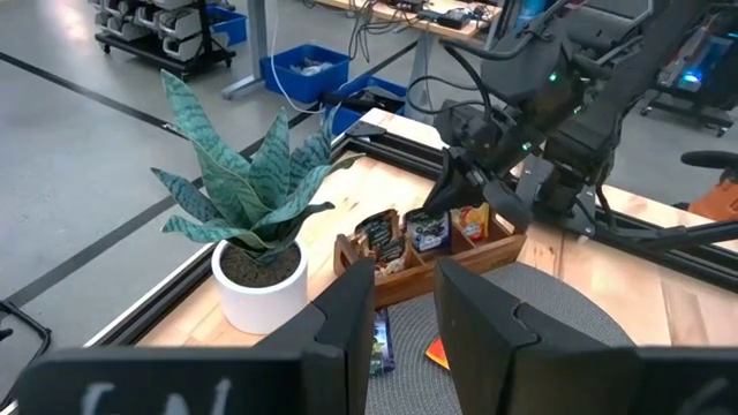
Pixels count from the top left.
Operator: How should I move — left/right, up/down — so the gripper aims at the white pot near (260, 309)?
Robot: Left 121 mm, down 161 mm.
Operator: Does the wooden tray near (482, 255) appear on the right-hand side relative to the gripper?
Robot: Yes.
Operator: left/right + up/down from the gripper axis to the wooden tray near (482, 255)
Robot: Right 126 mm, down 155 mm.
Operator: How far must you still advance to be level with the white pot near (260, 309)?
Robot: ~214 mm.
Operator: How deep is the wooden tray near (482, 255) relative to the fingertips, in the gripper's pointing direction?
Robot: ~322 mm.
